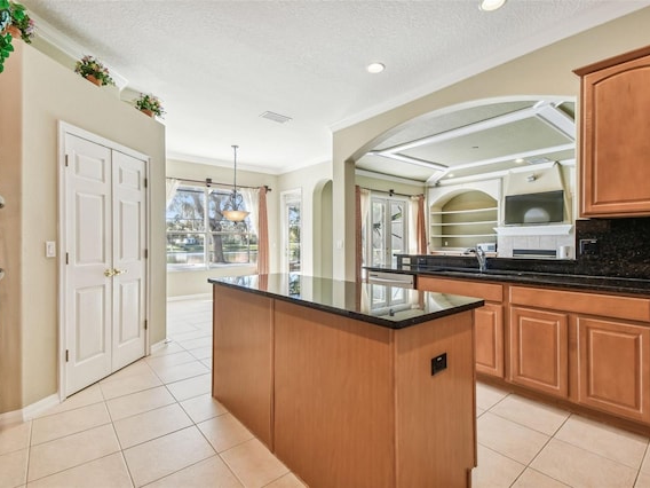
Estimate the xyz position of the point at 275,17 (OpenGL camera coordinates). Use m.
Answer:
(-0.37, 1.69, -2.53)

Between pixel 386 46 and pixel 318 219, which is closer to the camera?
pixel 386 46

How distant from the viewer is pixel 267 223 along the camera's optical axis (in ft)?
25.0

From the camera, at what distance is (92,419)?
2.40 m

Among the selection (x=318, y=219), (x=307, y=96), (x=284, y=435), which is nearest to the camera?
(x=284, y=435)

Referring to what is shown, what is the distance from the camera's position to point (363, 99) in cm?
386

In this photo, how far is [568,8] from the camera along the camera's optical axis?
2328mm

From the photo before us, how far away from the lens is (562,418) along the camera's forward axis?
7.37 feet

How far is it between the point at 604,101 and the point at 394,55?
65.9 inches

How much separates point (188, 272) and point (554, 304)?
6.22m

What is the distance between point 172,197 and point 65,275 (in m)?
4.10

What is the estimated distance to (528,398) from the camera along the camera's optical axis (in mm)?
2526

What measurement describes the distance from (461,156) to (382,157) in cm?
154

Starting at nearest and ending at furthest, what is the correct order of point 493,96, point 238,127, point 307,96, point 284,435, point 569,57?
1. point 284,435
2. point 569,57
3. point 493,96
4. point 307,96
5. point 238,127

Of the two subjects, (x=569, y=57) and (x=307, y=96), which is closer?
(x=569, y=57)

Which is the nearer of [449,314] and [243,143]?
[449,314]

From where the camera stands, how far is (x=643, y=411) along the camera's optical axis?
195 centimetres

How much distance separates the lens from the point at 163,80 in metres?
3.55

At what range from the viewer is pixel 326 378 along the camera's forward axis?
155 centimetres

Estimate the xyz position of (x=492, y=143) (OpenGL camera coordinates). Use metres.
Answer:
(2.79, 1.66, -5.43)

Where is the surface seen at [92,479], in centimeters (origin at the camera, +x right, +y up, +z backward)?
(-120, -122, -180)

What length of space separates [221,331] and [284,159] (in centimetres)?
499

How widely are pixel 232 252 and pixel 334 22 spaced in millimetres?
5605
